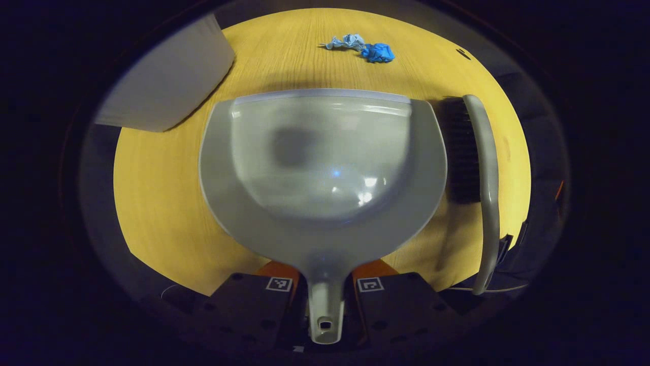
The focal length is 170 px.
Measured in 3D, the distance from the spot at (294, 289) to the dustpan at pixel (325, 167) is 0.116 metres.
The dustpan at pixel (325, 167) is at a depth of 0.149 metres.
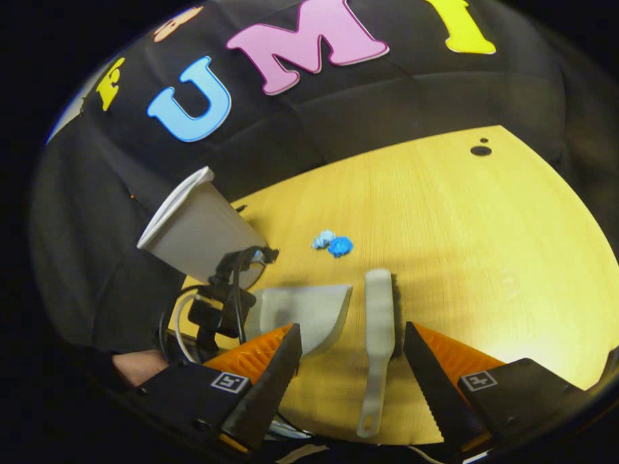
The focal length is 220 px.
Measured in 3D, the distance from the blue trash at pixel (334, 244) to the broom at pixel (379, 326) is 0.196 metres.
The spot at (336, 336) is at a depth of 0.285 metres.
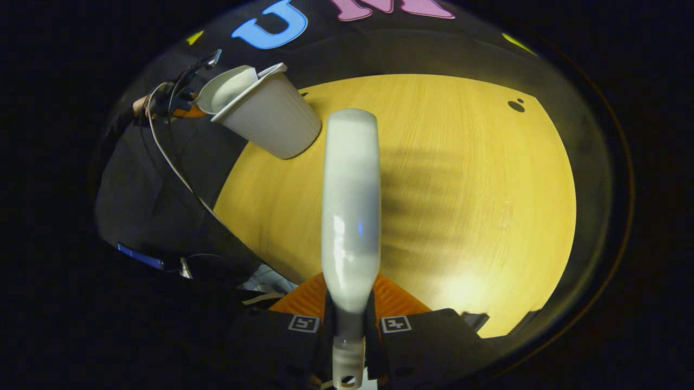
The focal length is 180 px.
Measured in 3D, the distance from the spot at (331, 81) to the white plastic small broom at pixel (349, 206) is 0.745 metres.
The spot at (402, 143) is at a depth of 0.329 metres.
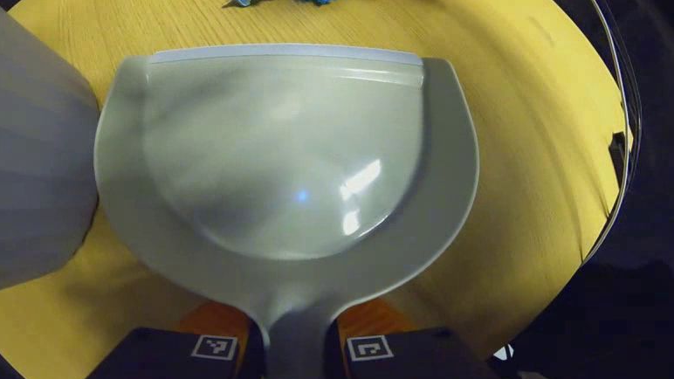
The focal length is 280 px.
Measured in 3D, the distance from the grey dustpan at pixel (292, 156) to the yellow desktop at pixel (519, 86) is 0.238 metres.
The spot at (417, 189) is at a depth of 0.159 metres.
